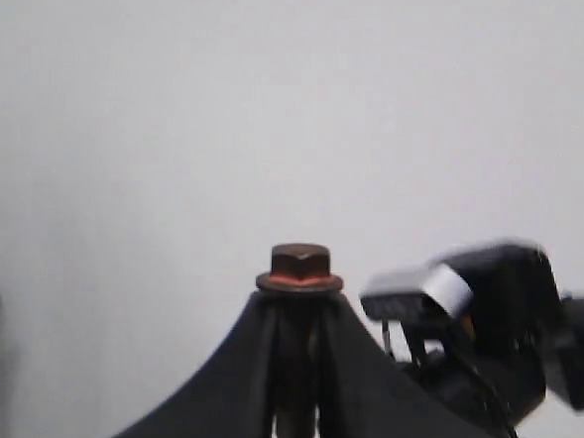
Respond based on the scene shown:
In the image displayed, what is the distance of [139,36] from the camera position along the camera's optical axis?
0.630 meters

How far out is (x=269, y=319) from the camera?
101mm

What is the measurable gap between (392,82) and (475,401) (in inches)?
14.97

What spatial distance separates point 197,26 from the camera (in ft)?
1.996

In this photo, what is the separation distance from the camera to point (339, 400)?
0.258 feet

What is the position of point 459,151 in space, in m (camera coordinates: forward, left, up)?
(0.536, -0.183, 0.075)

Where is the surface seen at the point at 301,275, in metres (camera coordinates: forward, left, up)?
(0.111, -0.002, -0.013)

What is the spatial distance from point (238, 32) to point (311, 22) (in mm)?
93

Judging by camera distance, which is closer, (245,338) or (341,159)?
(245,338)

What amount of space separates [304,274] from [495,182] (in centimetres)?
47.2

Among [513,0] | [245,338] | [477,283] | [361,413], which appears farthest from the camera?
[513,0]

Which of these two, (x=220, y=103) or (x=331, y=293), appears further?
(x=220, y=103)

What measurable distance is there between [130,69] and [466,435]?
656mm

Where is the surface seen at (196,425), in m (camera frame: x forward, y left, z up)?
(0.066, 0.013, -0.027)

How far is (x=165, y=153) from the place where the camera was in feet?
2.055

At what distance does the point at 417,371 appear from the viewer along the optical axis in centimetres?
27.8

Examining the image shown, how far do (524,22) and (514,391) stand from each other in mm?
407

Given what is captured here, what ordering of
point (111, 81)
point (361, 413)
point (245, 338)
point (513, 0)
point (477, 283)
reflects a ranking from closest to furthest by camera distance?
point (361, 413), point (245, 338), point (477, 283), point (513, 0), point (111, 81)

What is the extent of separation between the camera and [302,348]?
0.110 m

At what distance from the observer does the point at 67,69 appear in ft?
2.162

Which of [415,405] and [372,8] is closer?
[415,405]

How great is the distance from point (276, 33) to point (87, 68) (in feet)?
0.873

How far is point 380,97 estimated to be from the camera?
555mm
